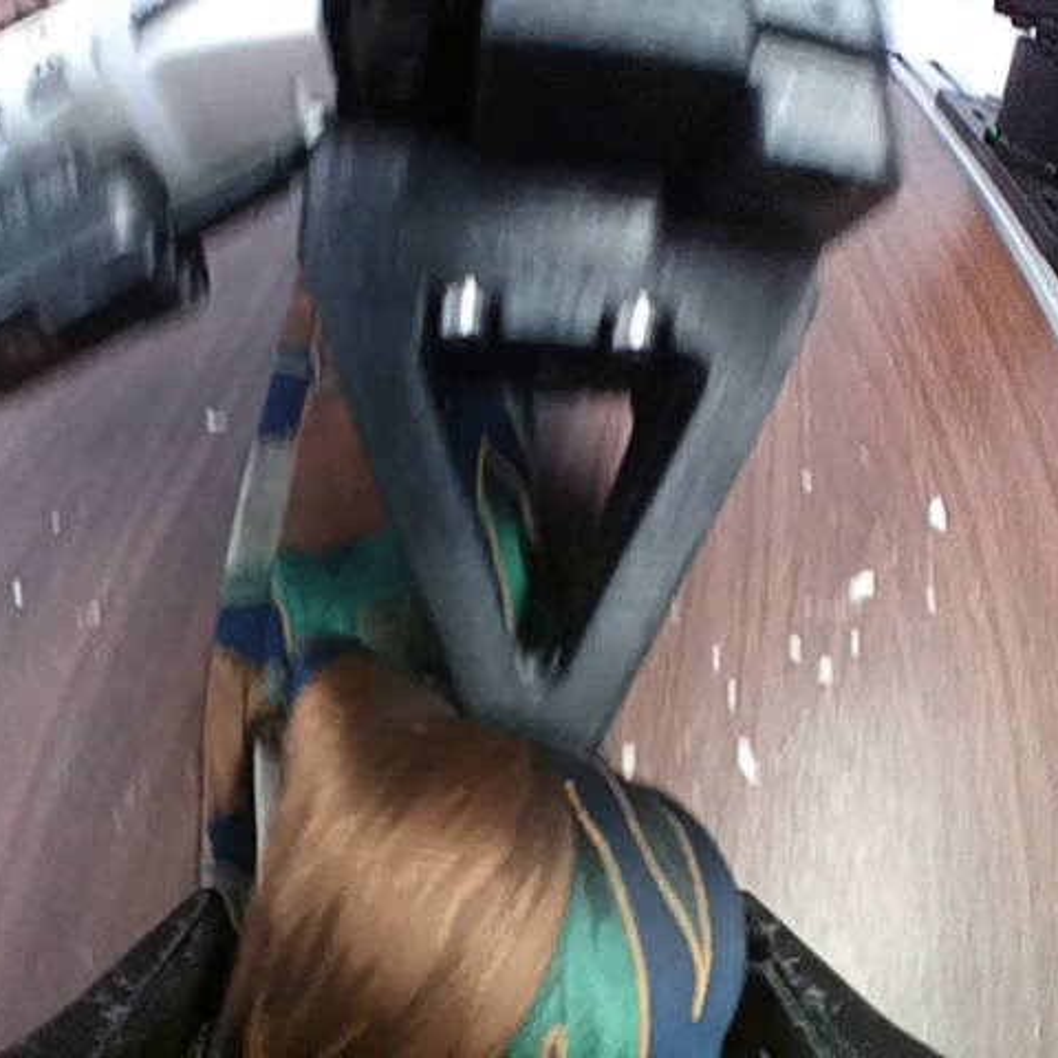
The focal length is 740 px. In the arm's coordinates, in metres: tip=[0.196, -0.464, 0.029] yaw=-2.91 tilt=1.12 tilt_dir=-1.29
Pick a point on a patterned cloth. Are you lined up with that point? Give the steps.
Patterned cloth: pixel (649, 959)
Where the gripper would land if lowered straight down: (471, 935)
Error right in the picture ≈ 0.020 m
Error up in the picture ≈ -0.009 m
Picture right, in the arm's axes = (cos(yaw), sin(yaw)) = (cos(-2.91), sin(-2.91)) = (-0.973, -0.230)
Picture up, in the arm's axes = (-sin(yaw), cos(yaw)) = (0.230, -0.973)
Move = error right · picture right + error up · picture up = 0.020 · (-0.973, -0.230) + (-0.009) · (0.230, -0.973) = (-0.022, 0.004) m
Goal = tip + move = (0.196, -0.464) + (-0.022, 0.004) = (0.174, -0.460) m
Length of the move = √((-0.022)² + 0.004²) = 0.022 m
Lined up (within 0.02 m)? 0.022 ≥ 0.02, so no
